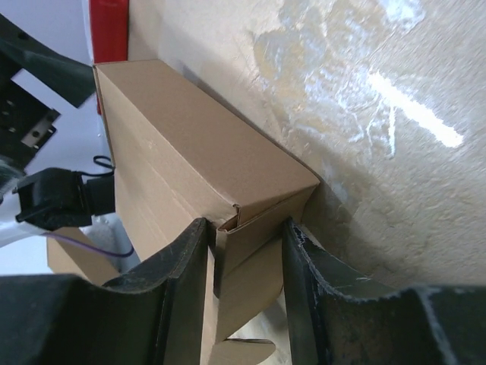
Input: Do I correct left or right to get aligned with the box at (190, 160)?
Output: left
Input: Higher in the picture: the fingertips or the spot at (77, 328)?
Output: the fingertips
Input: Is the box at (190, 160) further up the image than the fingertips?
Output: yes
